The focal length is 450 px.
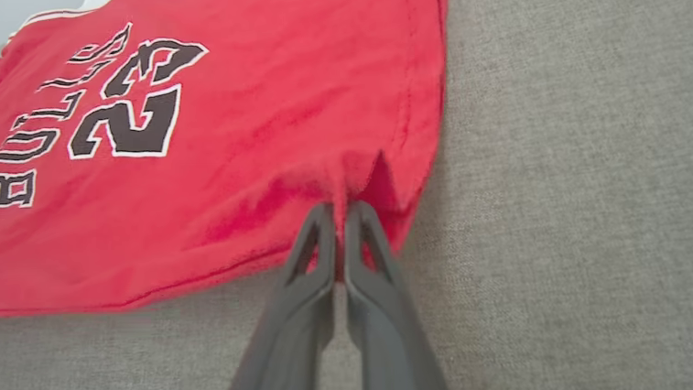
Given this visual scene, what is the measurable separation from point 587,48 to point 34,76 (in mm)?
383

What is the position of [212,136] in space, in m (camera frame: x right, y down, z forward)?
(-0.067, -0.029, 0.227)

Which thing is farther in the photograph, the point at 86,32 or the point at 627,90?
the point at 86,32

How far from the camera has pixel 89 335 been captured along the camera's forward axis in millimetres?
190

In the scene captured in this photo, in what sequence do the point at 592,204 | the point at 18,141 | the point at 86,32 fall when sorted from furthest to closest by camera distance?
the point at 86,32 → the point at 18,141 → the point at 592,204

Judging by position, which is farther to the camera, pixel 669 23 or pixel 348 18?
pixel 348 18

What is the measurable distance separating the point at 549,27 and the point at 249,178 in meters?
0.149

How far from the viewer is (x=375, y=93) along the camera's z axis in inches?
8.06

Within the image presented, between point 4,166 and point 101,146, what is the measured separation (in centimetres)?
8.5

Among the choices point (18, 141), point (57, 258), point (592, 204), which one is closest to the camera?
point (592, 204)

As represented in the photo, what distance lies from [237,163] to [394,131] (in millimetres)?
77

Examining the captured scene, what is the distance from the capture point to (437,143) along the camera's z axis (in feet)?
0.570

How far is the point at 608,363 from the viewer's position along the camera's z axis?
124 mm

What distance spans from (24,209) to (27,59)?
0.212m

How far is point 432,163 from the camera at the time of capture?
6.70 inches

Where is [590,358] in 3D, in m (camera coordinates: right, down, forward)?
(0.070, 0.047, 0.126)

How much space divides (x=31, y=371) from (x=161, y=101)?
148 millimetres

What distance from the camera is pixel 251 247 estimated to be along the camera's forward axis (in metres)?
0.168

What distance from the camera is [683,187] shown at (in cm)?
14.0

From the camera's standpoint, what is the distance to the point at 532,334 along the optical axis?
0.134 m

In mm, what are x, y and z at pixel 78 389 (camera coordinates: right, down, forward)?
(-108, 78, 179)

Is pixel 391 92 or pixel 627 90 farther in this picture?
pixel 391 92

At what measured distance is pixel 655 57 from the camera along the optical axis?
0.170 metres
